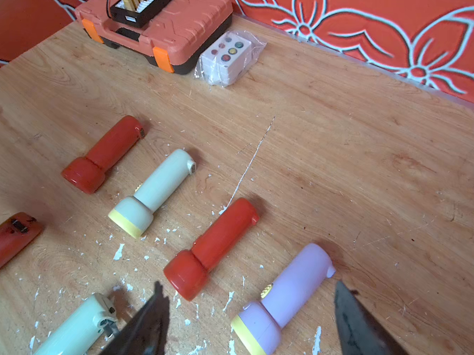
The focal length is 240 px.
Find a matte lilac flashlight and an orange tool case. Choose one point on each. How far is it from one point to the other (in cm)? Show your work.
Matte lilac flashlight: at (258, 324), depth ~ 23.0 cm
Orange tool case: at (192, 21), depth ~ 44.5 cm
Gap across the image ~ 41.5 cm
Depth gap = 44.5 - 23.0 = 21.5 cm
Distance = sqrt(gap across the image**2 + depth gap**2) = sqrt(41.5**2 + 21.5**2) = 46.7 cm
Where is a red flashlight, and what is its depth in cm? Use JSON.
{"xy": [84, 172], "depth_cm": 32.2}
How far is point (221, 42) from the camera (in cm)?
44.1
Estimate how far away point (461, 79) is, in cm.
41.0
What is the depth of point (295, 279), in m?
0.255
